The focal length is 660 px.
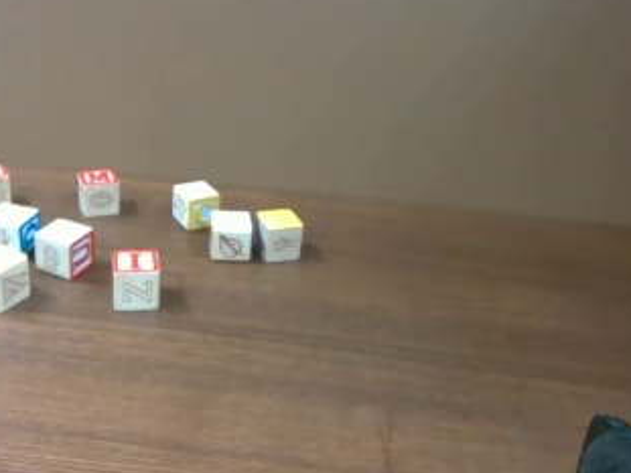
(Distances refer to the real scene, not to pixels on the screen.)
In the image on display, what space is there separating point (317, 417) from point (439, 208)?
32.9 centimetres

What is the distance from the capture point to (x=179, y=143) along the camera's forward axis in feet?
2.03

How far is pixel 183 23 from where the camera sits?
1.857 ft

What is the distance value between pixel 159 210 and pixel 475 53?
0.31 m

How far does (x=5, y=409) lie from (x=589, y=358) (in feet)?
1.21

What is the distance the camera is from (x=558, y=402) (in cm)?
41.4

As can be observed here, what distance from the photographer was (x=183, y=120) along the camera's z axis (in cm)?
60.9

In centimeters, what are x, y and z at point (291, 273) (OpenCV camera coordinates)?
(-2.0, 2.8, 51.0)

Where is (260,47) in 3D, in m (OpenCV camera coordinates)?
(-0.049, -0.169, 0.579)

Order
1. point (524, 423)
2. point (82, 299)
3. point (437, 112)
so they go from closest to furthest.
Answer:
point (524, 423) → point (82, 299) → point (437, 112)

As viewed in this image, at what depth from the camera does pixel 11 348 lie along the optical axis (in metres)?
0.39

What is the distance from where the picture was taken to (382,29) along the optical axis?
1.886ft

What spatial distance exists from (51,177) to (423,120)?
1.163ft

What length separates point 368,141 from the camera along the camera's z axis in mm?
624

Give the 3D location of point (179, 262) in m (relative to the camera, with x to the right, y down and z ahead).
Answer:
(-0.105, 0.020, 0.501)

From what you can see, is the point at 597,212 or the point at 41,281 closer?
the point at 41,281

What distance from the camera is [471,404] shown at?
401mm

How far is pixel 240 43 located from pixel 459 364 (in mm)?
331

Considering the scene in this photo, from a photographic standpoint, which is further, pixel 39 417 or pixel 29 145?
pixel 29 145

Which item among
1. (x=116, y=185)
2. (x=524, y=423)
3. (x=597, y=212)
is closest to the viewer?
(x=524, y=423)

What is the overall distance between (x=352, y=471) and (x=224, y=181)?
1.186 ft

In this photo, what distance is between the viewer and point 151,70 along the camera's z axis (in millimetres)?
585
